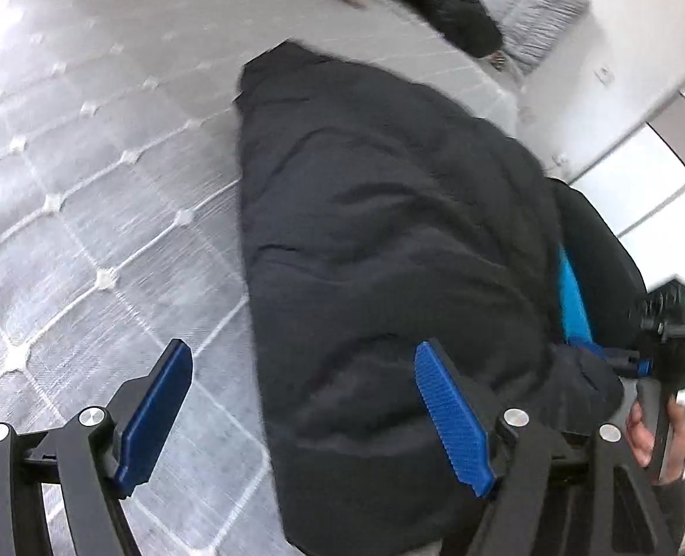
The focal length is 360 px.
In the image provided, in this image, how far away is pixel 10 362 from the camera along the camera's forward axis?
4.90 inches

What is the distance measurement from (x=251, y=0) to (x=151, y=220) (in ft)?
1.614

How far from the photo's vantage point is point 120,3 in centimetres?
28.6

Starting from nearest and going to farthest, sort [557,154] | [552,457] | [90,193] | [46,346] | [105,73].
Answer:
[552,457] → [46,346] → [90,193] → [105,73] → [557,154]

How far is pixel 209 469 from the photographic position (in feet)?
0.547

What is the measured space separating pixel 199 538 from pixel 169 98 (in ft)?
1.085

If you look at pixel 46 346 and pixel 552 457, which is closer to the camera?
pixel 552 457

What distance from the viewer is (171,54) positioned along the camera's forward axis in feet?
0.946

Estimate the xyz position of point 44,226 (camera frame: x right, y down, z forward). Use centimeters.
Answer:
(-18.1, -2.9, 16.2)

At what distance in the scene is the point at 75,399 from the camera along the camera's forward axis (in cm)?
14.1

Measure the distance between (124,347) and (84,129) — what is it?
0.171 metres

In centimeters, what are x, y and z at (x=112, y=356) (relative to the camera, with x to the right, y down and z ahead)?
(-12.2, 4.5, 16.3)

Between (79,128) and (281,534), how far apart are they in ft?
1.024

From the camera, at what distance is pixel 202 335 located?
0.199 m

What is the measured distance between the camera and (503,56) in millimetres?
1283

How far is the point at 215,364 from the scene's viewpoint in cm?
19.6

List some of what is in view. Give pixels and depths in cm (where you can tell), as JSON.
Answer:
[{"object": "quilted bed", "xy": [31, 196], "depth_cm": 16.2}, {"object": "black padded jacket", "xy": [393, 278]}]
